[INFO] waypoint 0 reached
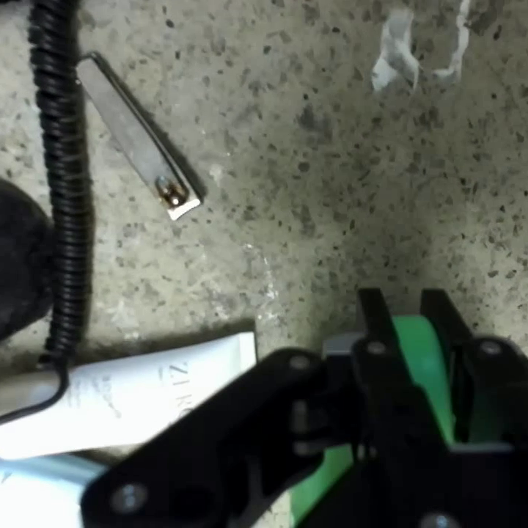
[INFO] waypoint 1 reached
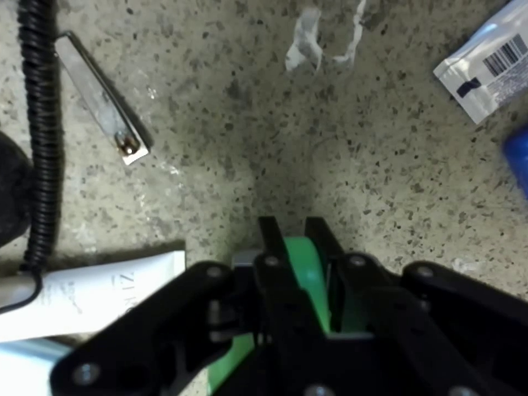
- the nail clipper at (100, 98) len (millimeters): 57
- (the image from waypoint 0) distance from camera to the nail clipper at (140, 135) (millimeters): 177
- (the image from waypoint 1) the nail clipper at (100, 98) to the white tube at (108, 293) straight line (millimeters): 91
